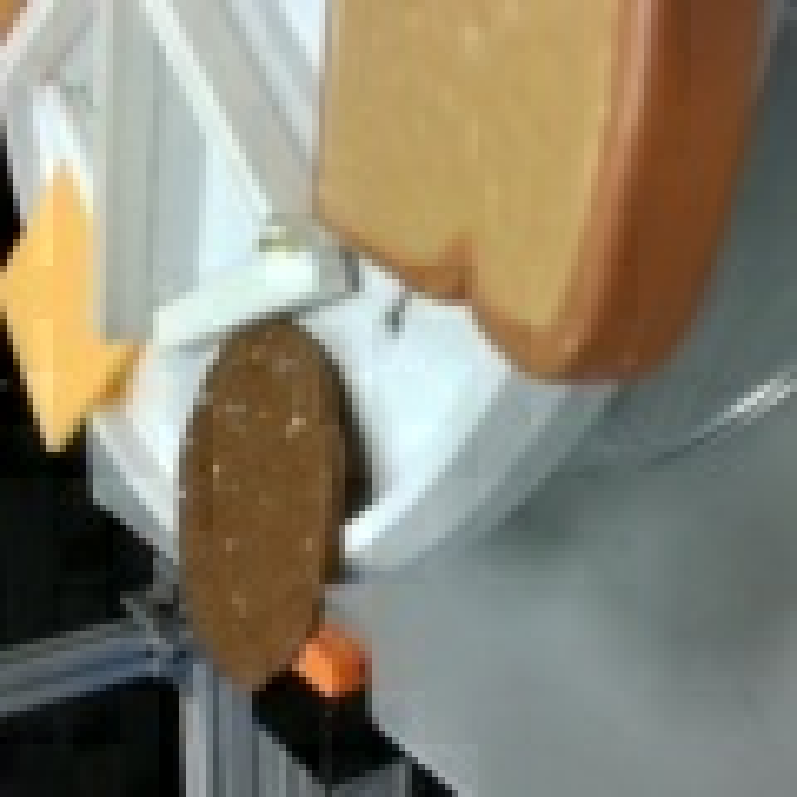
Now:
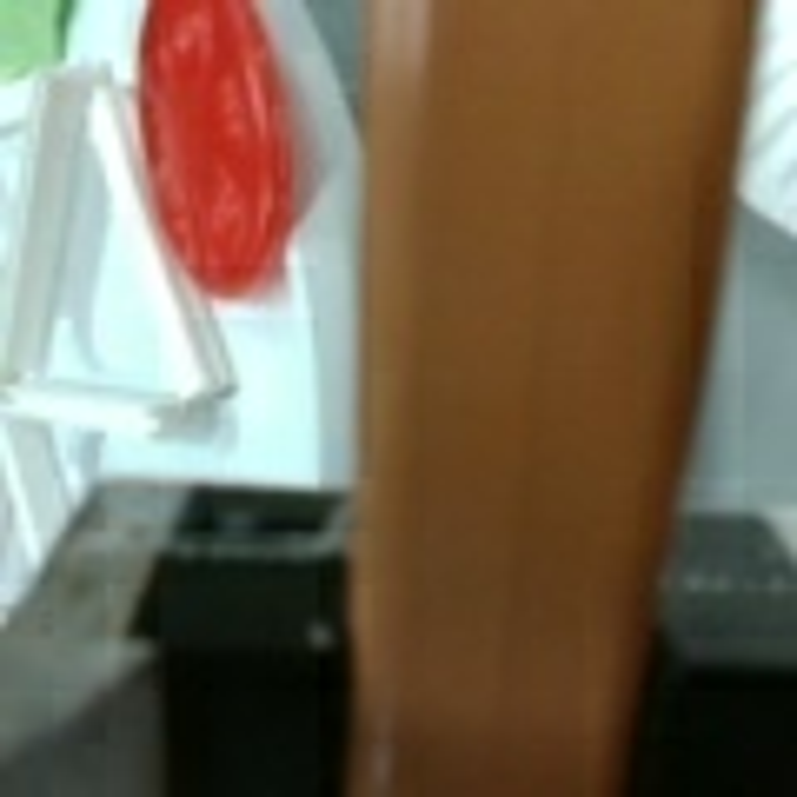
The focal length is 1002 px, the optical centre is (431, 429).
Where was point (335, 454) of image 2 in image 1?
out of view
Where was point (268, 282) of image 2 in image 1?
out of view
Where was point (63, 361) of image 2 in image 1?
out of view
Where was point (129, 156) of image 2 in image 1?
out of view
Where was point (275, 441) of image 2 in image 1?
out of view
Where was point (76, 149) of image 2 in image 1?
out of view
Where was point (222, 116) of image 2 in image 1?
out of view
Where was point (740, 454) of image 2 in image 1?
out of view
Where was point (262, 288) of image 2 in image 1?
out of view
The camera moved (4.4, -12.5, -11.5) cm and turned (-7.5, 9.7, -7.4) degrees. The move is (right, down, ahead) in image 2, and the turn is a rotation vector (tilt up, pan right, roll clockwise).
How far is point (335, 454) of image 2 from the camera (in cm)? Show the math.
In image 1: out of view, so can't triangulate
Estimated depth ≈ 19.2 cm
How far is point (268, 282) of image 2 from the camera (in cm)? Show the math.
In image 1: out of view, so can't triangulate
Estimated depth ≈ 20.2 cm
